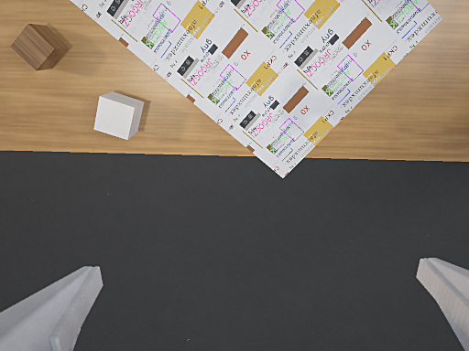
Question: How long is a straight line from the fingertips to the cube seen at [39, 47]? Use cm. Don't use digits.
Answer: Twenty-nine centimetres

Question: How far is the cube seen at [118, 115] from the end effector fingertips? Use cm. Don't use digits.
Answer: Twenty-five centimetres

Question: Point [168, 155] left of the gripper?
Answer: Yes

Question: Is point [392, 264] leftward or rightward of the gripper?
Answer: Right

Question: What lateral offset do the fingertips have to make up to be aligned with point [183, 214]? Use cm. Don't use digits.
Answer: Left six centimetres

